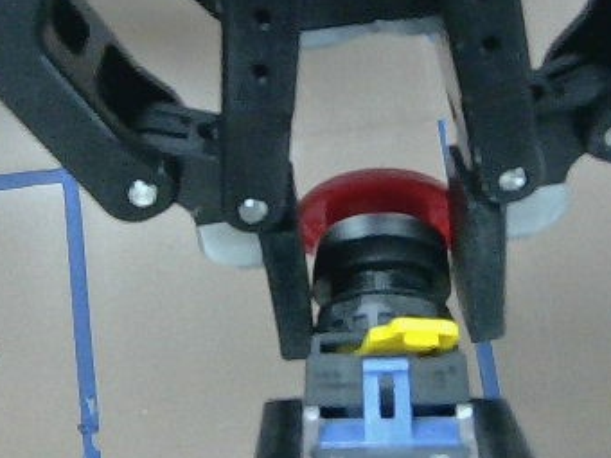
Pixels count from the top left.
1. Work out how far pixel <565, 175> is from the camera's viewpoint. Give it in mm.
Depth: 149 mm.
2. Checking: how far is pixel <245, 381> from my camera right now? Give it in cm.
I'd say 51 cm.
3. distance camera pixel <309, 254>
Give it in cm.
Pixel <309, 254> sits about 20 cm away.
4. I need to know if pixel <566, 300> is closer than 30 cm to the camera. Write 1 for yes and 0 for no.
0
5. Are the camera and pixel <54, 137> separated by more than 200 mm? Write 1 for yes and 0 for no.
0
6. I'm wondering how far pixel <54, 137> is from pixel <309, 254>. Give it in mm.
I'd say 74 mm.
